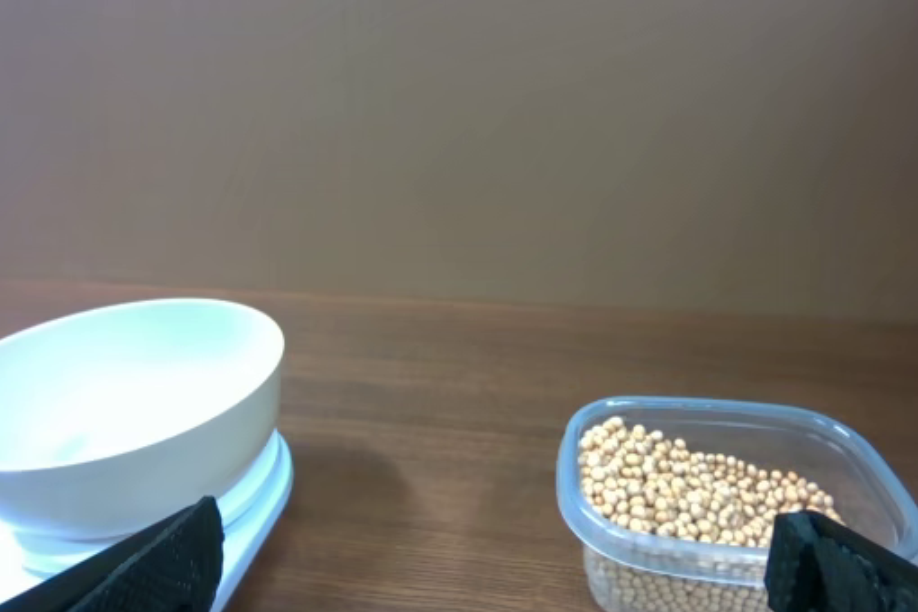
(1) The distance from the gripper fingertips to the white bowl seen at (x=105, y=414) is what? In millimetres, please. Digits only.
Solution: 358
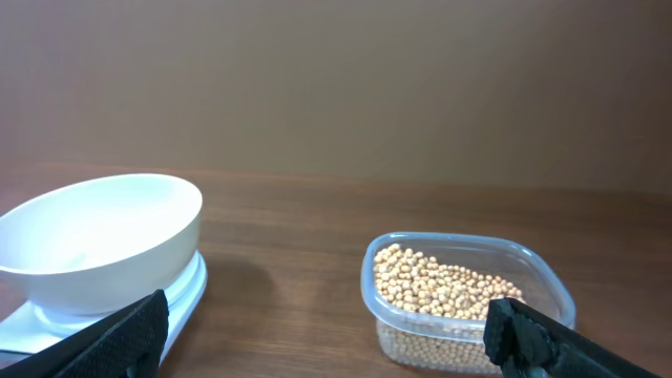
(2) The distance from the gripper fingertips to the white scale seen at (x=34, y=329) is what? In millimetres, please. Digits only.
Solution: 324
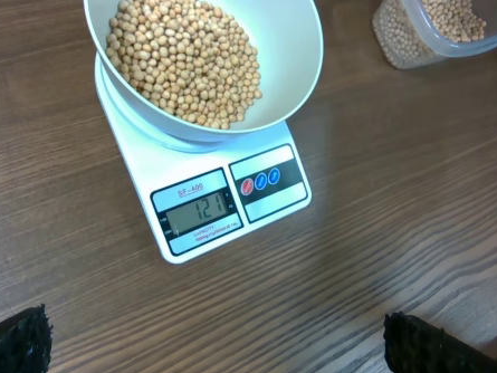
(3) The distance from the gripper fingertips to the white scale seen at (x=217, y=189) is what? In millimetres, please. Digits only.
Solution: 218
